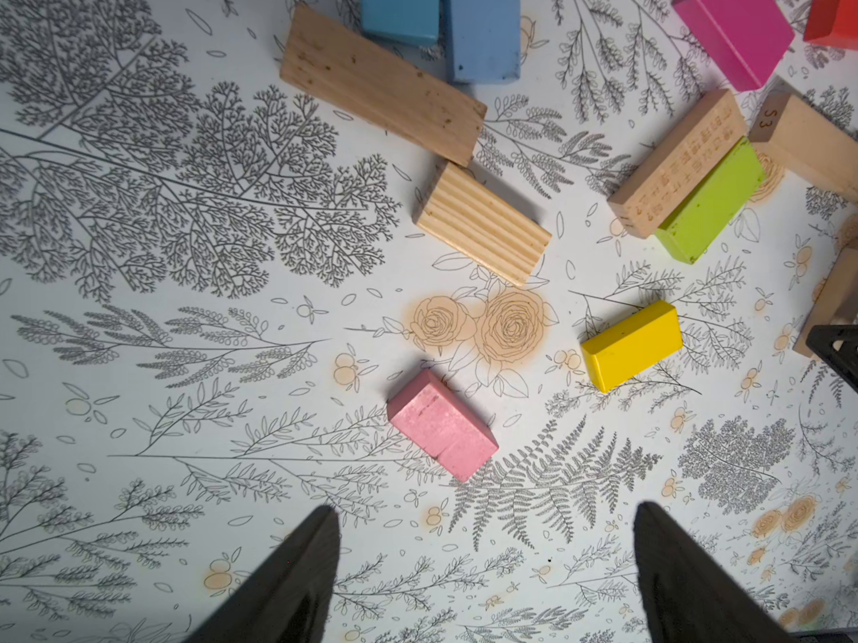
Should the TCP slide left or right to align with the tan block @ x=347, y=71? left
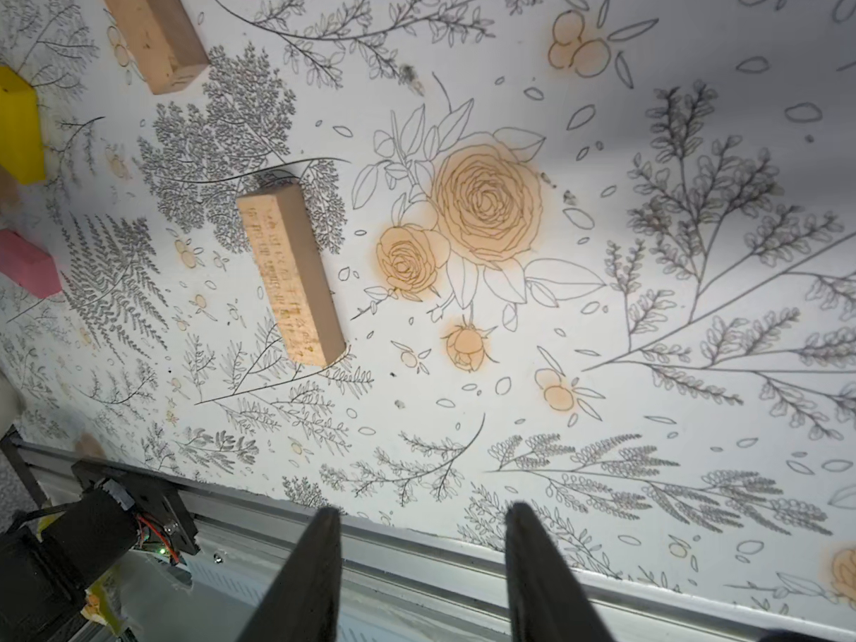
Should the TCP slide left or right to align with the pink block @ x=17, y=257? left
